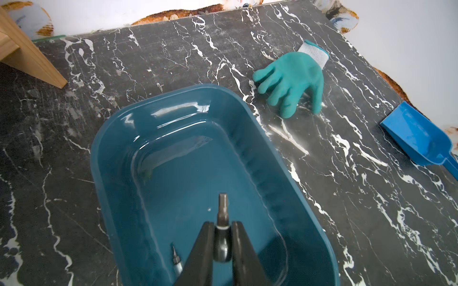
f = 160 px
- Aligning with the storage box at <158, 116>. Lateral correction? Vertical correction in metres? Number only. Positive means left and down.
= 0.078, -0.025
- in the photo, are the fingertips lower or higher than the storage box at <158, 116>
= lower
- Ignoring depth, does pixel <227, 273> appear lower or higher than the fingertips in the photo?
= lower
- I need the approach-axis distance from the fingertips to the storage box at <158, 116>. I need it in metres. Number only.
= 0.119
